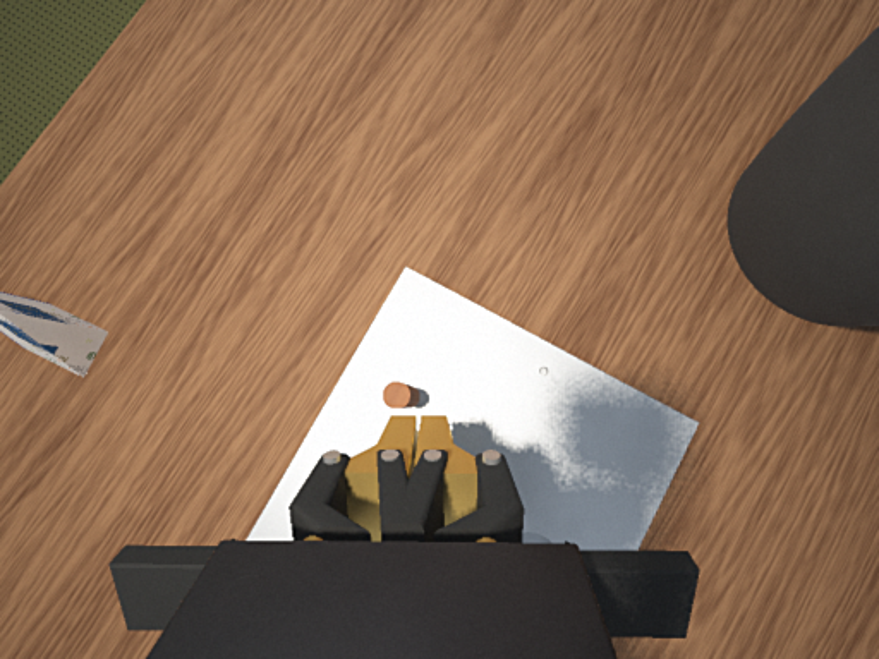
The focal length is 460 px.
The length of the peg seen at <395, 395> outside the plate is 41mm.
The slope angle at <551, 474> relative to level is 0°.
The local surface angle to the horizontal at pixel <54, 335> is 90°.
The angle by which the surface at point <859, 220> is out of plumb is 3°.
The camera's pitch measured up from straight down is 10°.
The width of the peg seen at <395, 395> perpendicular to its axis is 12mm.
